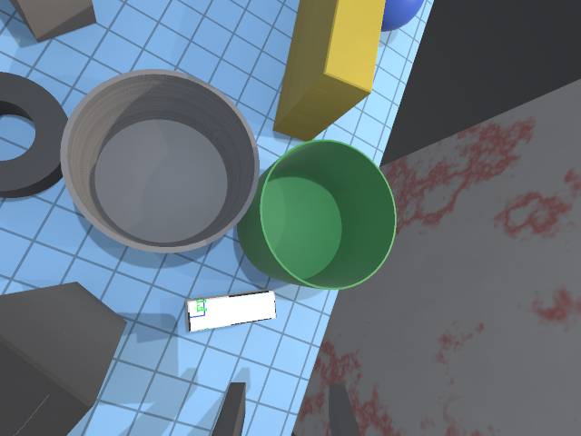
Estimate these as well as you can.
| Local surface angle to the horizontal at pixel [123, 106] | 83° |
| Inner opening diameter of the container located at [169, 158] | 0.089 m |
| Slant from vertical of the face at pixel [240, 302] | 90° |
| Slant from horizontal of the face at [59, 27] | 90° |
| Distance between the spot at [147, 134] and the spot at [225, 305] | 0.116 m |
